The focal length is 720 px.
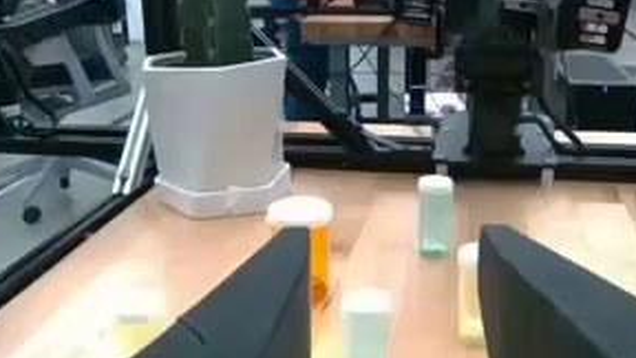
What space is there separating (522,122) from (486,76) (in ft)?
0.436

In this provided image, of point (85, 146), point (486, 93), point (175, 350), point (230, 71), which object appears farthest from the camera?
point (85, 146)

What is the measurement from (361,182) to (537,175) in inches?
7.30

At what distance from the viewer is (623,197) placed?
697 mm

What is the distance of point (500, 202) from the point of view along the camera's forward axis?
0.696 metres

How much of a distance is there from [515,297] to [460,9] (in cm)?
50.6

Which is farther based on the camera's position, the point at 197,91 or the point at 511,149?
the point at 511,149

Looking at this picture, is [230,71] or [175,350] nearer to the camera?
[175,350]

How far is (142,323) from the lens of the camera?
390mm

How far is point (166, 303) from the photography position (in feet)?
1.712

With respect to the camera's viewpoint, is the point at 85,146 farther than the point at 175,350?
Yes

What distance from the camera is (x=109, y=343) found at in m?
0.473

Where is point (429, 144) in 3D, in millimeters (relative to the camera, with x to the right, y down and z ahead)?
(127, -40, 810)

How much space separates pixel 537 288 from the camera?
0.084 m

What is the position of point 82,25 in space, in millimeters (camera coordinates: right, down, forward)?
(-345, -227, 1053)

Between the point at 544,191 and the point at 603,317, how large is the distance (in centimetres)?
67.6

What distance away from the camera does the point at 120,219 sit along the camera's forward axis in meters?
0.677

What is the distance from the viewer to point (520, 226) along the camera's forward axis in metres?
0.636

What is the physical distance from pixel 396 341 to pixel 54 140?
57.4cm

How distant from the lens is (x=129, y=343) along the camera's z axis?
1.294ft

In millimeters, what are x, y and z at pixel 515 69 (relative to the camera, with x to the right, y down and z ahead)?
(192, -106, 684)

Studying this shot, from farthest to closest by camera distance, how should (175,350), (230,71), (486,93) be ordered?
(486,93), (230,71), (175,350)

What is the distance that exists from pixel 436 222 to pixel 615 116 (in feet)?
5.668
